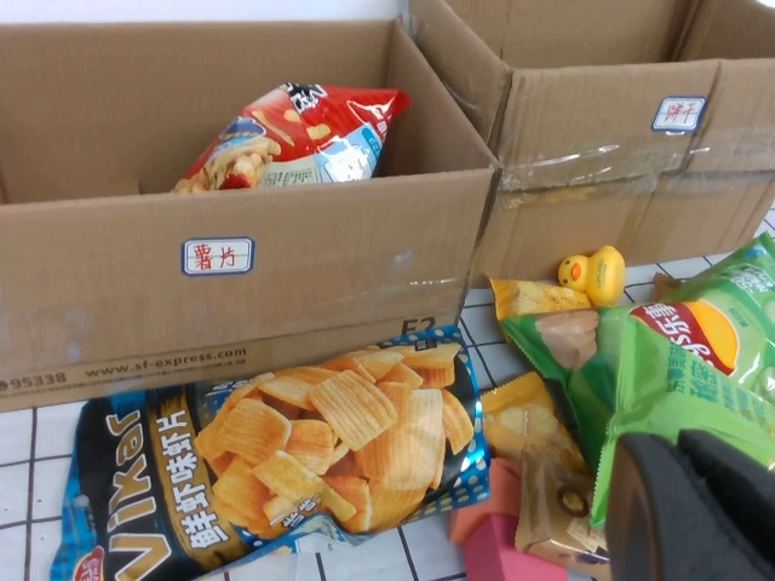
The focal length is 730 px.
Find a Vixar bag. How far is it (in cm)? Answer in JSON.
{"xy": [303, 459], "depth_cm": 36.9}
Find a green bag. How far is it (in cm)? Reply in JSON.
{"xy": [678, 351], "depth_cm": 39.8}
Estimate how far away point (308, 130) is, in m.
0.491
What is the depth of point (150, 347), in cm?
44.0
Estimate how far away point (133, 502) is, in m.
0.383
